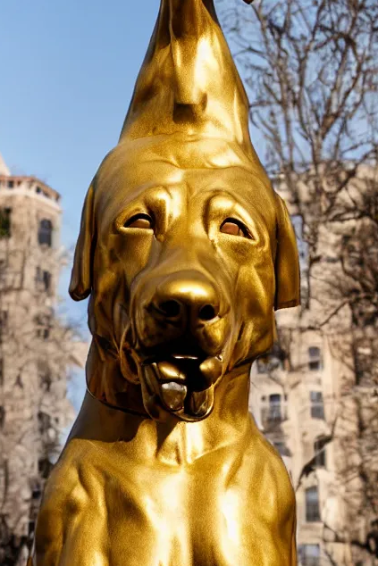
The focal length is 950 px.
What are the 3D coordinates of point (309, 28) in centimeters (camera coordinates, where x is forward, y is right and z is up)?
(1202, 153, 323)

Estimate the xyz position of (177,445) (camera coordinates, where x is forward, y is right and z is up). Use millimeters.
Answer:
(1768, -21, -300)

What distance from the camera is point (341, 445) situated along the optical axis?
35.8 ft

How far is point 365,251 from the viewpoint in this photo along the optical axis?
1148 centimetres

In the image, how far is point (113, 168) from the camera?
1850 millimetres

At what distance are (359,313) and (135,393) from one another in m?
9.85

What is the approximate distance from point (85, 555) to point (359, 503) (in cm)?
930

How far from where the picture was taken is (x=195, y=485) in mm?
1724

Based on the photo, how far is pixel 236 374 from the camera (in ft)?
6.03

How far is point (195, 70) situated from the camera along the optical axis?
1.91 meters

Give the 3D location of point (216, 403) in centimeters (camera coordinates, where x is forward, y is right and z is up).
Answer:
(183, 5, -23)

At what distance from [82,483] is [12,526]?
12419 millimetres

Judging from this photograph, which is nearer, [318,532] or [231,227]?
[231,227]

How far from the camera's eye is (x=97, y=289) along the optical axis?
1.75m

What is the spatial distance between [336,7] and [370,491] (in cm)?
592

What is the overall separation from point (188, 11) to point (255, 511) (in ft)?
3.20

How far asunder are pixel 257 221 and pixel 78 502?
0.60 metres

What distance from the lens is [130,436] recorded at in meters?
1.78

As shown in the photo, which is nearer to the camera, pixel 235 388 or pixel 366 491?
pixel 235 388

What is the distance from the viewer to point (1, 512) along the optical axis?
13510 mm

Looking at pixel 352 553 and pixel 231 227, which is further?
pixel 352 553
